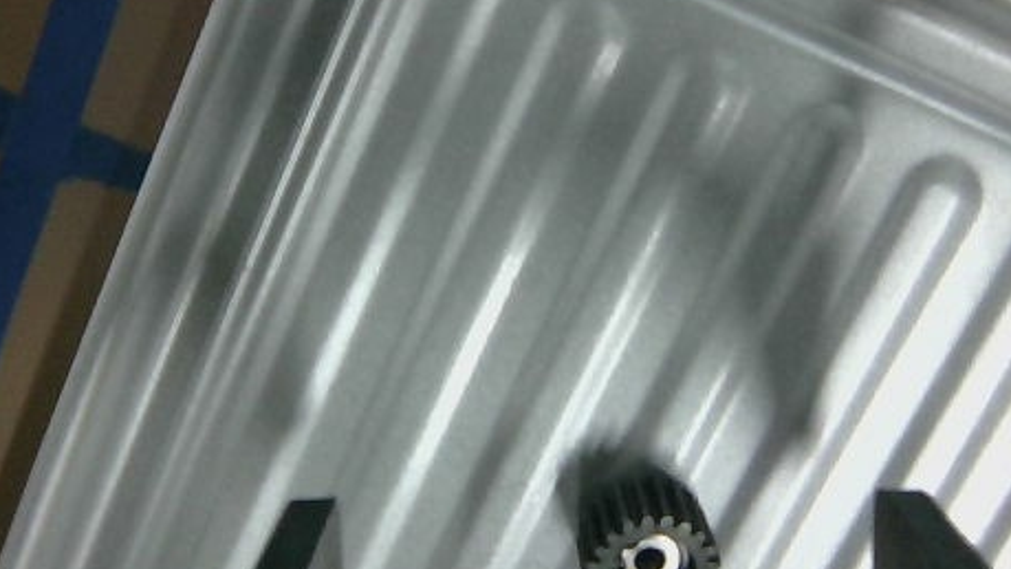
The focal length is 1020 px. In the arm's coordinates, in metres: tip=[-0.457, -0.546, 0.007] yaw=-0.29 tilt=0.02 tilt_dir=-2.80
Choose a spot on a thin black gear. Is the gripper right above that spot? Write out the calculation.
Thin black gear: pixel (646, 512)
Going straight down, the gripper lands at: (601, 530)
Error right in the image ≈ 0.007 m
Error up in the image ≈ 0.004 m
Image right, in the arm's axes = (cos(yaw), sin(yaw)) = (cos(-0.29), sin(-0.29)) = (0.958, -0.286)
Image up, in the arm's axes = (-sin(yaw), cos(yaw)) = (0.286, 0.958)
Move = error right × image right + error up × image up = 0.007 × (0.958, -0.286) + 0.004 × (0.286, 0.958) = (0.008, 0.002) m
New position = tip + move = (-0.457, -0.546) + (0.008, 0.002) = (-0.449, -0.544) m
Distance to move = √(0.008² + 0.002²) = 0.008 m
Lined up (within 0.02 m)? 0.008 < 0.02, so yes
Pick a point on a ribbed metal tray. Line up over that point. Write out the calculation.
Ribbed metal tray: pixel (589, 133)
Going straight down, the gripper lands at: (601, 530)
Error right in the image ≈ -0.001 m
Error up in the image ≈ 0.061 m
Image right, in the arm's axes = (cos(yaw), sin(yaw)) = (cos(-0.29), sin(-0.29)) = (0.958, -0.286)
Image up, in the arm's axes = (-sin(yaw), cos(yaw)) = (0.286, 0.958)
Move = error right × image right + error up × image up = -0.001 × (0.958, -0.286) + 0.061 × (0.286, 0.958) = (0.016, 0.059) m
New position = tip + move = (-0.457, -0.546) + (0.016, 0.059) = (-0.441, -0.487) m
Distance to move = √(0.016² + 0.059²) = 0.061 m
Lined up before the move (within 0.02 m)? 0.061 ≥ 0.02, so no
